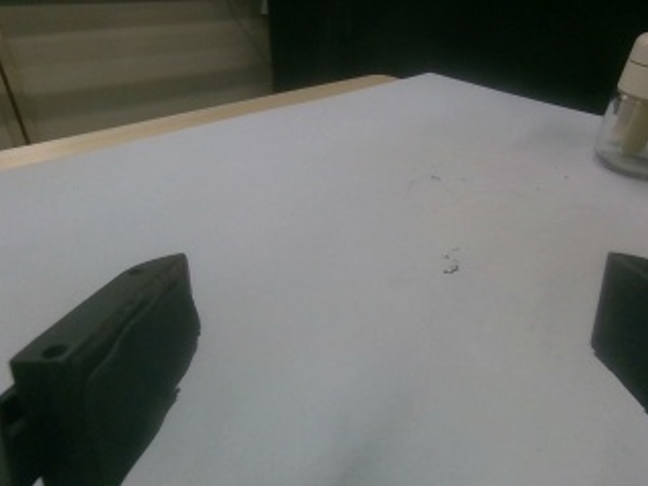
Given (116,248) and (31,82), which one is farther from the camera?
(31,82)

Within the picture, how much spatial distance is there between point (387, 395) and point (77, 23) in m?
1.52

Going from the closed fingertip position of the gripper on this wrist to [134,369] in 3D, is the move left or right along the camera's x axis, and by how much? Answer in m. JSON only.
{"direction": "left", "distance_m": 0.047}

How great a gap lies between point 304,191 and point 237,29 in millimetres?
1562

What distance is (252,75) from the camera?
180.7 centimetres

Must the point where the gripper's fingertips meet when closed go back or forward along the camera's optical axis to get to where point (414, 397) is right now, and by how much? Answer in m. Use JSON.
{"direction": "forward", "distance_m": 0.076}

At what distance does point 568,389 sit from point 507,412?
0.114ft

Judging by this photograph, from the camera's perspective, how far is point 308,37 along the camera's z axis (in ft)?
4.79

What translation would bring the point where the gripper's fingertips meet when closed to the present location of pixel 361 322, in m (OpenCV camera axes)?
(0.003, 0.034, 0.113)

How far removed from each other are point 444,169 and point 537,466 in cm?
27.2

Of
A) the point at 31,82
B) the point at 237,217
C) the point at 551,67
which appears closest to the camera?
the point at 237,217

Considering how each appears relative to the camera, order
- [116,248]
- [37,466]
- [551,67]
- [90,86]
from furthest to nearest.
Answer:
[90,86] > [551,67] > [116,248] > [37,466]

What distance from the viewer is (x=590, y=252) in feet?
0.94

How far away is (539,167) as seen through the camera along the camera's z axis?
400mm

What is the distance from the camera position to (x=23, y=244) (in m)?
0.27

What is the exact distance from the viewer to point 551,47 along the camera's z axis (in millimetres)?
696

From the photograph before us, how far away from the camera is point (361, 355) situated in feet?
0.68

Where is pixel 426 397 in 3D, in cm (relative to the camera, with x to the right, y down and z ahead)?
(4.5, 6.8, 18.9)

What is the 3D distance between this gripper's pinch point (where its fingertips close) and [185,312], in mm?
50

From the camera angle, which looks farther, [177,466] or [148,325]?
[177,466]

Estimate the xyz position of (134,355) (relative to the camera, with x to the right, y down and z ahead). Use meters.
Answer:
(-0.030, 0.018, 0.072)

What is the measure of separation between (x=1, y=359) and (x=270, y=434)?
127 millimetres

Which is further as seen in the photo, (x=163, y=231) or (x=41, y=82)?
(x=41, y=82)

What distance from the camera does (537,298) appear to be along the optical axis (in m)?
0.25

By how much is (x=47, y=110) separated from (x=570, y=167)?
1.46m

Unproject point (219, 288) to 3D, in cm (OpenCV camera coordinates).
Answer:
(-5.7, 2.5, 24.5)

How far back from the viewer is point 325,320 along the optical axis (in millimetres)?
226
